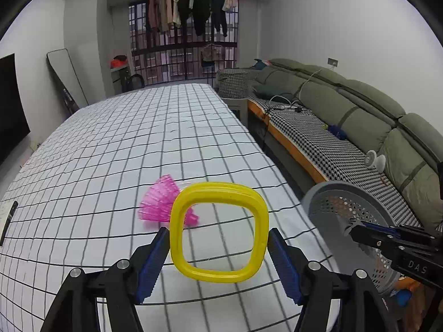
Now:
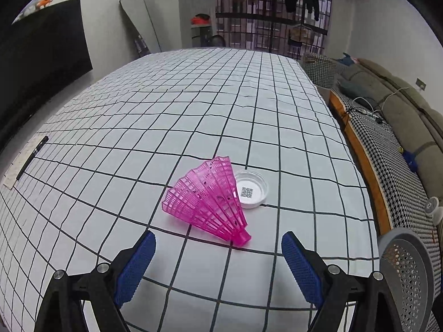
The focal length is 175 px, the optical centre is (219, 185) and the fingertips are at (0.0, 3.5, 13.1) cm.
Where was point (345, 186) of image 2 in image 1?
[257, 170]
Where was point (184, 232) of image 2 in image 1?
[156, 229]
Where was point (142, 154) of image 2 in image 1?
[110, 193]
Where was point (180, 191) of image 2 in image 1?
[148, 201]
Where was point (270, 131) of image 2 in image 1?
[194, 152]
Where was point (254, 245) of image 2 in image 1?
[203, 223]
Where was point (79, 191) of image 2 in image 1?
[70, 233]
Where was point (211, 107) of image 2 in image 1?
[148, 147]
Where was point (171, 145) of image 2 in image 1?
[128, 181]
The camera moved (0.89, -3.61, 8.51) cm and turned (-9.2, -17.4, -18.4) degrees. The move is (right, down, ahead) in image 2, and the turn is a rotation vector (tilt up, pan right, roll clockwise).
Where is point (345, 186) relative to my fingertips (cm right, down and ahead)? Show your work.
In image 1: (257, 170)
Lens distortion: significant, but it mostly cancels in the depth
With the camera's turn undone = (257, 170) rotated by (9.2, 17.4, 18.4) degrees = (328, 162)
Shift in y = 162 - 186 = -24 px
Pixels from centre = 162 - 185 = -23 px
Depth = (focal length * move down - pixels from centre * move ahead) / shift = (175 * (-3.61) - (-23) * 8.51) / (-24) = (-631.75 - (-195.73)) / (-24) = -436.02 / (-24) = 18.2 cm
Right of the camera: about 16.2 cm
Down from the camera: about 0.2 cm
Offset = (right, down, depth) - fingertips = (16.2, 0.2, 18.2) - (0.0, 3.5, 13.1) = (16.2, -3.3, 5.1) cm
Between the fingers? no
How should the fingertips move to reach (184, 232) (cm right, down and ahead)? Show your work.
In image 1: (156, 229)
Lens distortion: small
With the camera's turn undone = (156, 229) rotated by (9.2, 17.4, 18.4) degrees = (206, 186)
Shift in y = 186 - 232 = -46 px
Pixels from centre = 186 - 185 = 1 px
Depth = (focal length * move down - pixels from centre * move ahead) / shift = (175 * (-3.61) - 1 * 8.51) / (-46) = (-631.75 - 8.51) / (-46) = -640.26 / (-46) = 13.9 cm
Right of the camera: about -2.9 cm
Down from the camera: about 3.9 cm
Offset = (right, down, depth) - fingertips = (-2.9, 3.9, 13.9) - (0.0, 3.5, 13.1) = (-2.9, 0.4, 0.8) cm
Between the fingers? maybe
